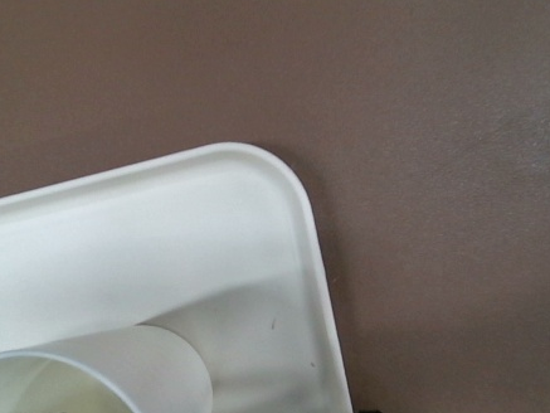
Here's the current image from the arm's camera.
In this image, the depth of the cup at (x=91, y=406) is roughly eight inches.
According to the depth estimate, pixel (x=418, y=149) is eight inches from the camera.
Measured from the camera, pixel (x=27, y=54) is nine inches away.
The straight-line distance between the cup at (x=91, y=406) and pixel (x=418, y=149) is seven inches.
